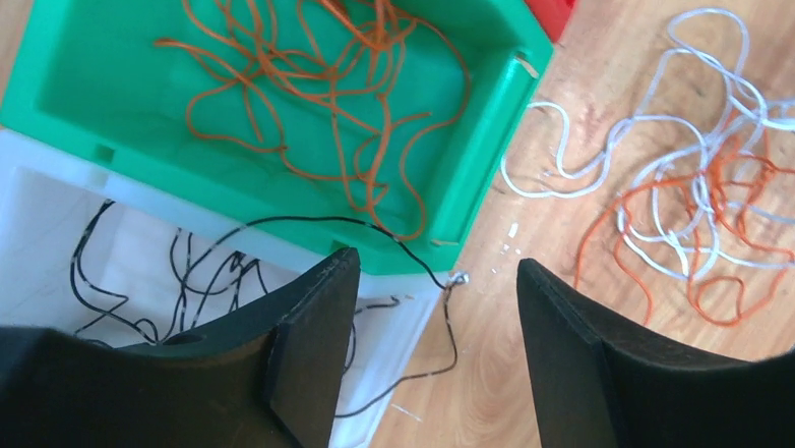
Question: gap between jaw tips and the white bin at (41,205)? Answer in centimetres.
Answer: The fingertips are 15 centimetres from the white bin at (41,205).

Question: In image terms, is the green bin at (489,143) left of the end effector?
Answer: No.

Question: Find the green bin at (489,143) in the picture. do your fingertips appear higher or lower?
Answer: In the picture, the fingertips appear lower than the green bin at (489,143).

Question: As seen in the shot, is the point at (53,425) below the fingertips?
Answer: Yes.

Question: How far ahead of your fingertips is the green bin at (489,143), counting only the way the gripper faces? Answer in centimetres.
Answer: About 7 centimetres, forward only.

